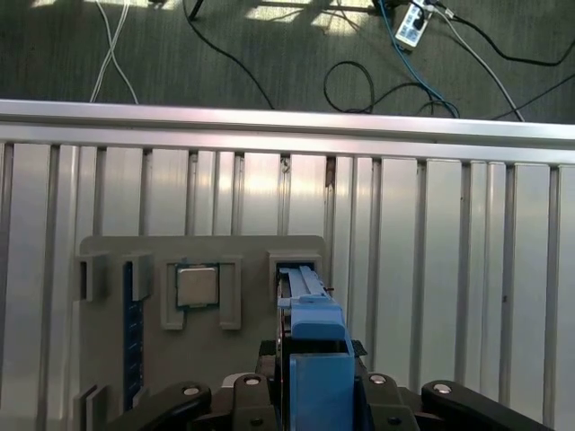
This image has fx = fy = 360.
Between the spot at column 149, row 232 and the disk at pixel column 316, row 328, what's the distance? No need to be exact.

around 22 centimeters

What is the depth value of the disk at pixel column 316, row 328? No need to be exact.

around 13 centimeters

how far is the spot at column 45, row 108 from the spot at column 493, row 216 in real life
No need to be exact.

around 40 centimeters

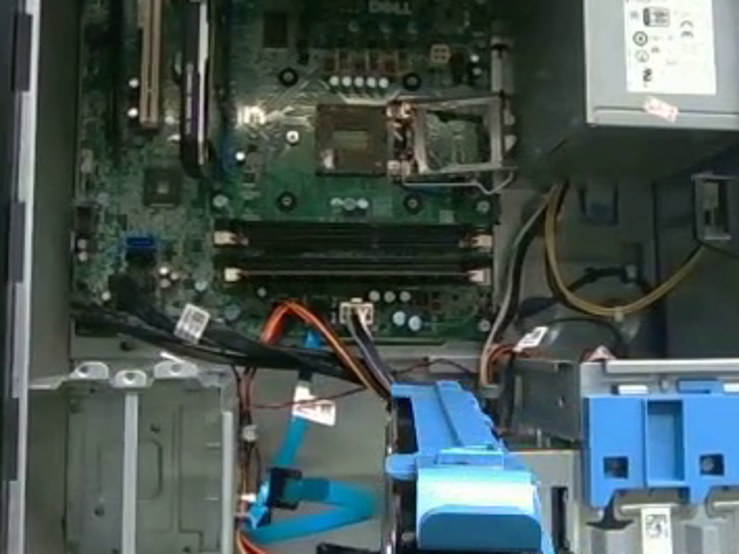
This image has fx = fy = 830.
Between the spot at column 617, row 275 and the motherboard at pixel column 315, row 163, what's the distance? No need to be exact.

around 20 centimeters

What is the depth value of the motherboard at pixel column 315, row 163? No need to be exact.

around 49 centimeters

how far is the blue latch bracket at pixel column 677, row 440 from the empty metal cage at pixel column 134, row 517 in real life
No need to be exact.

around 23 centimeters

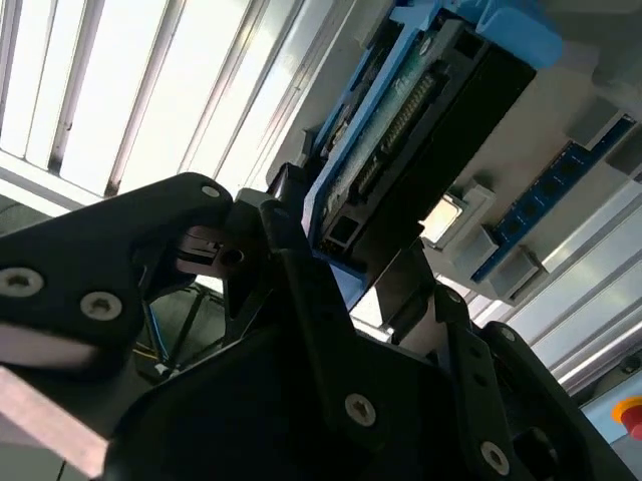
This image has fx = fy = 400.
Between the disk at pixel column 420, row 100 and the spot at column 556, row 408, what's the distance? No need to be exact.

around 8 centimeters

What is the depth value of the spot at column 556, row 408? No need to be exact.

around 9 centimeters

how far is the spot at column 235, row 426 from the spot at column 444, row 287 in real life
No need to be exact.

around 8 centimeters

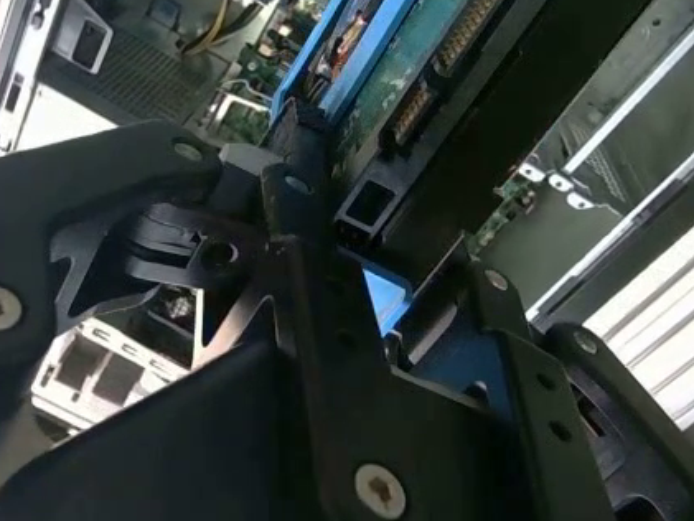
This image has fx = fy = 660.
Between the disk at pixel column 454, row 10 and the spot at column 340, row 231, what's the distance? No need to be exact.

around 5 centimeters

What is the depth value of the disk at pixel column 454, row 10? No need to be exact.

around 11 centimeters

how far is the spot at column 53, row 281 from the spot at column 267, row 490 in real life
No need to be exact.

around 3 centimeters

